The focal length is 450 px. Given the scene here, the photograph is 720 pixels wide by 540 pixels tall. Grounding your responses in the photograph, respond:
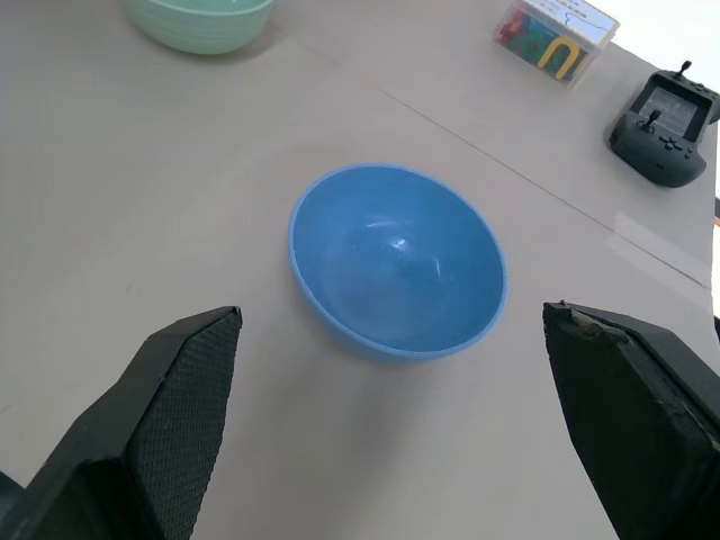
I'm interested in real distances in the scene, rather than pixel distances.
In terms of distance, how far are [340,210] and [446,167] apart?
0.470ft

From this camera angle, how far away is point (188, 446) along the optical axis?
0.236 ft

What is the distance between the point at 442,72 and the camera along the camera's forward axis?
0.47 m

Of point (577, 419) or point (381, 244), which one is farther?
point (381, 244)

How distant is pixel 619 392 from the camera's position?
71 mm

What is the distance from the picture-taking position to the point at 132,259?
0.861 ft

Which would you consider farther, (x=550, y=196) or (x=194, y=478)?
(x=550, y=196)

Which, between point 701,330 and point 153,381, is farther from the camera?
point 701,330

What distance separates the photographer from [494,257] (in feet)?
0.92

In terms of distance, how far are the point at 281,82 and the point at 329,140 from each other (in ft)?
0.24

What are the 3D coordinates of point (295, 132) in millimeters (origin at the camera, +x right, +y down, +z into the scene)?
(-47, -110, 356)

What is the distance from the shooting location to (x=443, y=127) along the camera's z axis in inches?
16.57

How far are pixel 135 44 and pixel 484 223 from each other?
1.016ft

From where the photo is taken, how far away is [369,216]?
30.4 cm

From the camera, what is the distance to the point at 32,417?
0.21 m

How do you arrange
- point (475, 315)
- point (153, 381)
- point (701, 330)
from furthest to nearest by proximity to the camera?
1. point (701, 330)
2. point (475, 315)
3. point (153, 381)

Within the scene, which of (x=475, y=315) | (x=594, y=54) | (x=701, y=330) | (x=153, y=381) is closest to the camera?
(x=153, y=381)

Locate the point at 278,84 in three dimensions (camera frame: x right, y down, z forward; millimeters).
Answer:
(-65, -159, 381)

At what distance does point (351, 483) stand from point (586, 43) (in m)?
0.52

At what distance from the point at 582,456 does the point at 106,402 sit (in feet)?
0.27

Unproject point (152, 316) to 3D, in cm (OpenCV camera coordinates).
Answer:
(-11.2, 2.6, 24.8)

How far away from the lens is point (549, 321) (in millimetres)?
99

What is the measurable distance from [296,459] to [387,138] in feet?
0.89
